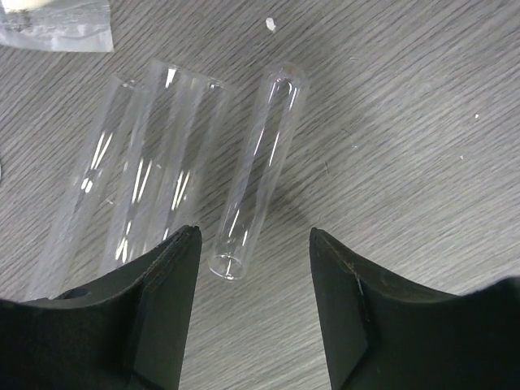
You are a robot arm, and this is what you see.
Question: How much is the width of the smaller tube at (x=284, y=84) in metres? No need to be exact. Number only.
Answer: 0.02

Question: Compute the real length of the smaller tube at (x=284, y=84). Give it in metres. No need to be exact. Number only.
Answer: 0.11

